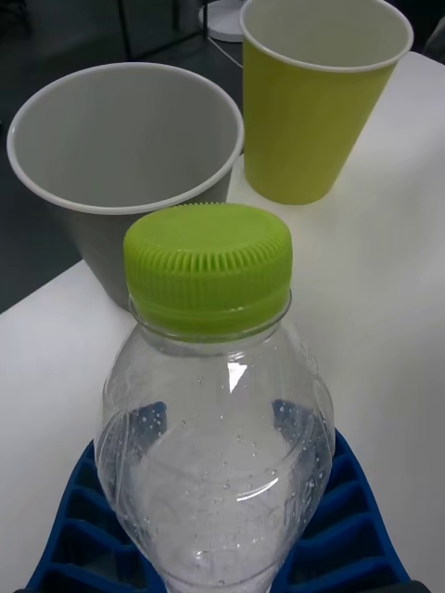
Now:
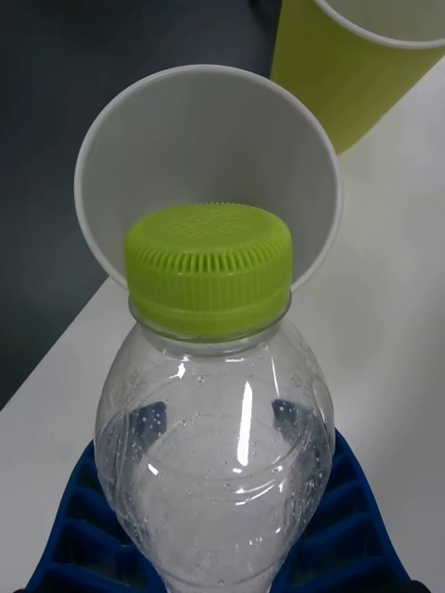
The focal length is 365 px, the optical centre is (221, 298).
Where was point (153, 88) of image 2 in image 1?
[106, 75]
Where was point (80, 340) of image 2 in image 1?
[18, 320]
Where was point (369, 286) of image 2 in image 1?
[323, 317]
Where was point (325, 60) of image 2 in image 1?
[265, 92]
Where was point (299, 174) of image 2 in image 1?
[223, 154]
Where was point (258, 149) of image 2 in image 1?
[199, 148]
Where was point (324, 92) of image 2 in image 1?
[272, 125]
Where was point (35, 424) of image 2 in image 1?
out of view
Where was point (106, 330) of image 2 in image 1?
[45, 315]
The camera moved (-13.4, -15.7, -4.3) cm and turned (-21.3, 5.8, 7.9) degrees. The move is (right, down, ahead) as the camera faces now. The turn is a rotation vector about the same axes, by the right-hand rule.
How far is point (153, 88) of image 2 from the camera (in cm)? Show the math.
Match in image 1: (106, 75)
Lens distortion: small
Without the rotation = (106, 75) rotated by (21.3, -5.8, -7.9) degrees = (-50, -170)
Parallax in y = -170 - 88 = -258 px
Pixels from centre = -170 - 298 = -468 px
Depth = (focal length * move down - pixels from centre * move ahead) / parallax = (365 * (-15.7) - (-468) * (-4.3)) / (-258) = (-5730.5 - 2012.4) / (-258) = -7742.9 / (-258) = 30.0 cm
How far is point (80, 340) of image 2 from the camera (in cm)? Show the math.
Match in image 1: (18, 320)
Lens distortion: small
Without the rotation = (18, 320) rotated by (21.3, -5.8, -7.9) degrees = (-46, 212)
Parallax in y = 212 - 340 = -128 px
Pixels from centre = 212 - 298 = -86 px
Depth = (focal length * move down - pixels from centre * move ahead) / parallax = (365 * (-15.7) - (-86) * (-4.3)) / (-128) = (-5730.5 - 369.8) / (-128) = -6100.3 / (-128) = 47.7 cm
